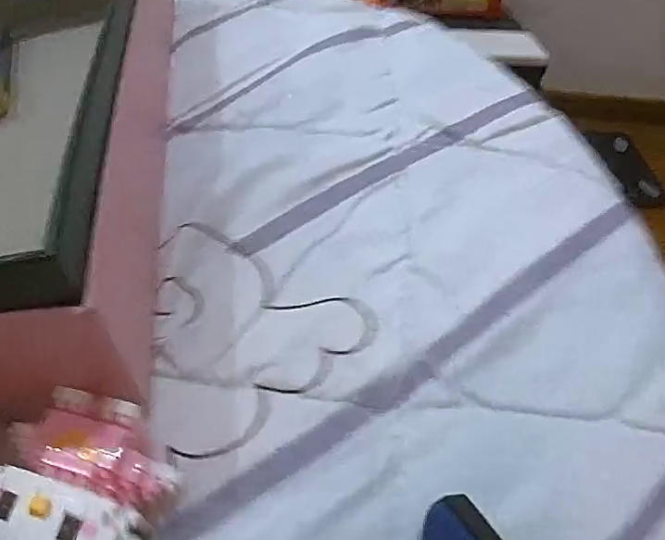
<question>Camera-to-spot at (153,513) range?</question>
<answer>112 millimetres</answer>
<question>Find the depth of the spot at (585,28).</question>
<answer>1218 millimetres</answer>
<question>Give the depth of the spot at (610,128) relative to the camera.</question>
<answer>1393 millimetres</answer>
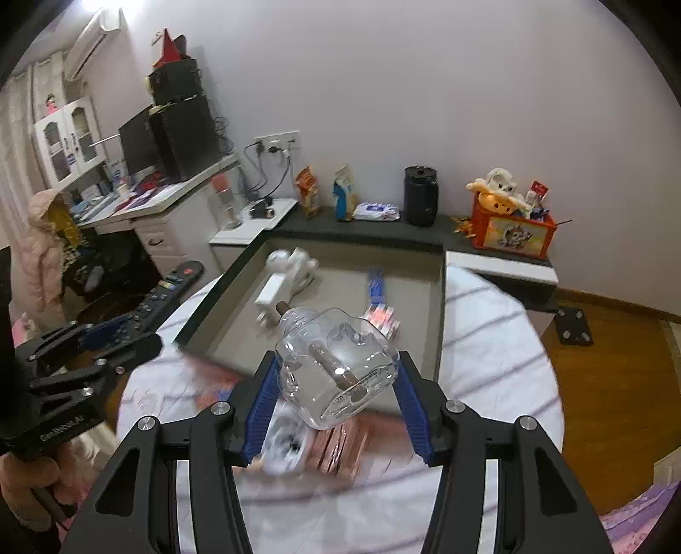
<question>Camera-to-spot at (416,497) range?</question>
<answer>169 millimetres</answer>
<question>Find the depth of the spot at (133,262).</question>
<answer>1344 millimetres</answer>
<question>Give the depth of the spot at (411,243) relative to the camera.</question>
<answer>341 millimetres</answer>
